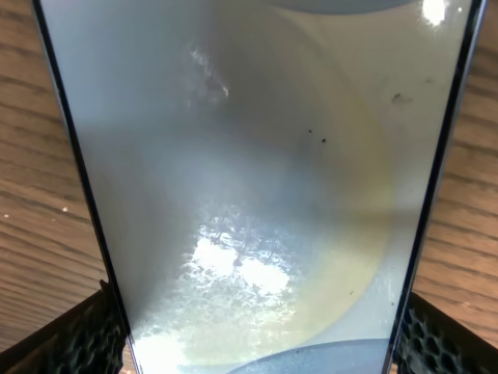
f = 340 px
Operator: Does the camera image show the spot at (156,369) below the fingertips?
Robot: Yes
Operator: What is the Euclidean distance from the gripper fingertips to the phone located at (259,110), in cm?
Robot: About 5.6 cm
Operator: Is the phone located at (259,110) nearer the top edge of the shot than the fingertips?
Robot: Yes
